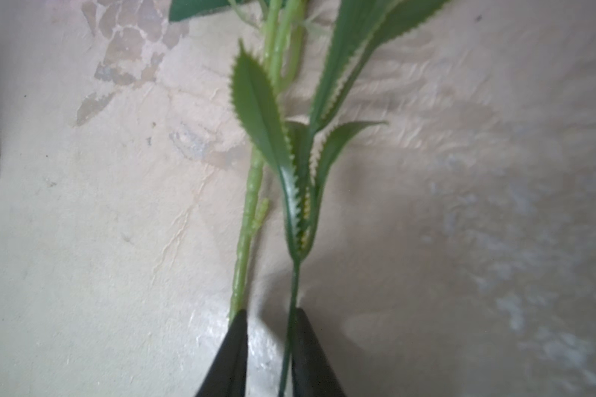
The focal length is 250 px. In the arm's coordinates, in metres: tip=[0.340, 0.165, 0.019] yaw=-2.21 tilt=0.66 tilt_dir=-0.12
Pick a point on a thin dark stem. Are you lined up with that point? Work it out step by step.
Thin dark stem: pixel (293, 284)
Spot straight below the gripper: (280, 318)
Offset right in the picture ≈ 0.008 m
Offset up in the picture ≈ 0.016 m
Picture right, in the arm's axes = (cos(yaw), sin(yaw)) = (cos(-2.21), sin(-2.21)) = (-0.597, -0.803)
Picture up, in the arm's axes = (-sin(yaw), cos(yaw)) = (0.803, -0.597)
Move = offset right · picture right + offset up · picture up = 0.008 · (-0.597, -0.803) + 0.016 · (0.803, -0.597) = (0.008, -0.016) m
Target = tip + move = (0.340, 0.165) + (0.008, -0.016) = (0.348, 0.149) m
Length of the move = √(0.008² + (-0.016)²) = 0.018 m
Lined up (within 0.02 m)? 0.018 < 0.02, so yes
